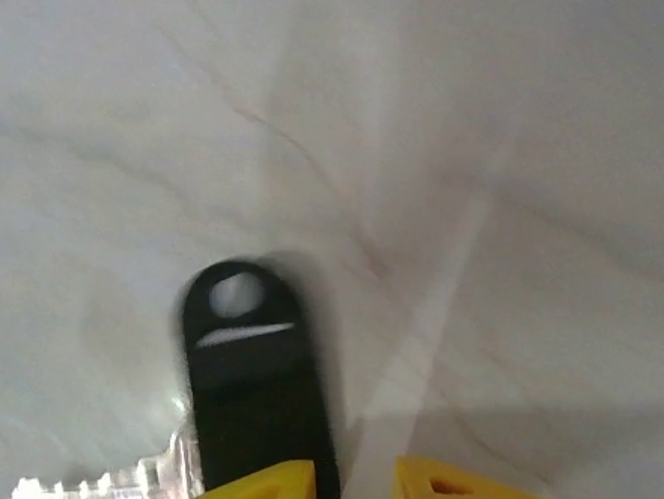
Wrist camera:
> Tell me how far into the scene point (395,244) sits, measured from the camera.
95 millimeters
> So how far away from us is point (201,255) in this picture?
105 millimeters
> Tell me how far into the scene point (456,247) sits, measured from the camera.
93 millimeters
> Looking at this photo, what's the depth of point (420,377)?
93 millimeters
